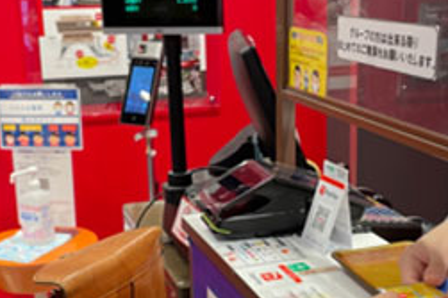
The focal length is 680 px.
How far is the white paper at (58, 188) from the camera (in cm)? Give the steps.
Edge pixels: (56, 149), (56, 227)
True size ≈ 33.4 cm
Apparent size = 227 - 149 = 78 px
Distance from the camera = focal length · true size / apparent size = 680 · 33.4 / 78 = 291.2 cm
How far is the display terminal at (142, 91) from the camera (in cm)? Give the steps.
Edge pixels: (148, 57), (134, 126)
True size ≈ 26.4 cm
Apparent size = √((148 - 134)² + (126 - 57)²) = 70 px
Distance from the camera = focal length · true size / apparent size = 680 · 26.4 / 70 = 256.5 cm
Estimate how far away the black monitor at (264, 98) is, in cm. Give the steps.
Edge pixels: (234, 30), (298, 166)
True size ≈ 41.6 cm
Apparent size = √((298 - 234)² + (166 - 30)²) = 150 px
Distance from the camera = focal length · true size / apparent size = 680 · 41.6 / 150 = 188.6 cm
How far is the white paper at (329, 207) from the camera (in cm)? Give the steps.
Edge pixels: (346, 168), (320, 253)
True size ≈ 18.1 cm
Apparent size = √((346 - 320)² + (253 - 168)²) = 89 px
Distance from the camera = focal length · true size / apparent size = 680 · 18.1 / 89 = 138.3 cm
